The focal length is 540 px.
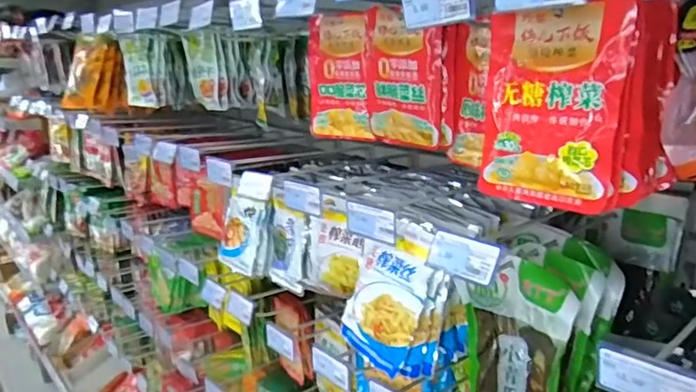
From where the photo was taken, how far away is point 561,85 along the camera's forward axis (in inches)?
16.96

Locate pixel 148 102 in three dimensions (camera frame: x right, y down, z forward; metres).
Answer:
(-0.455, -0.214, 1.249)

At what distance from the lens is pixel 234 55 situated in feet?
3.497

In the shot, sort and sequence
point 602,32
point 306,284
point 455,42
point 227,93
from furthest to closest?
point 227,93
point 306,284
point 455,42
point 602,32

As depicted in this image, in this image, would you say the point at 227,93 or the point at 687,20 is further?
the point at 227,93

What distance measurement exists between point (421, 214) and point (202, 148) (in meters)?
0.719

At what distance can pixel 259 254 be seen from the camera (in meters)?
0.923

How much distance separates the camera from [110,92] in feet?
4.764

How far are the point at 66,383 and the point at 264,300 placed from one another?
1704 mm

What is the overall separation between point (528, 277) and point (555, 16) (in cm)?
26.4

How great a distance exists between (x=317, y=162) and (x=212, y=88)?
0.826 ft

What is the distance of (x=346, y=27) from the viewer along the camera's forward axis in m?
0.679

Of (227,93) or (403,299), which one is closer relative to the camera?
(403,299)

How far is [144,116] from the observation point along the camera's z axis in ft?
5.002

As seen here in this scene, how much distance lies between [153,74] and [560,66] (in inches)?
39.96

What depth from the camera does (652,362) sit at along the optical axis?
399mm

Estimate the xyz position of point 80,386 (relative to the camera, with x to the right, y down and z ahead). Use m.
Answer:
(-1.102, 0.789, 2.267)

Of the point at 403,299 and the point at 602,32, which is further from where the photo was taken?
the point at 403,299

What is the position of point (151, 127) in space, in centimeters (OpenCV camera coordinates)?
(-56.6, -19.7, 157.8)

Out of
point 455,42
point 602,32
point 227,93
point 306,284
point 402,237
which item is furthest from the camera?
point 227,93

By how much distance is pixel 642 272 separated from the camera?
0.709 meters

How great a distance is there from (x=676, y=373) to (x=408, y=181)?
51.9 cm

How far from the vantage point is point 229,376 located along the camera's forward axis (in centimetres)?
136.1
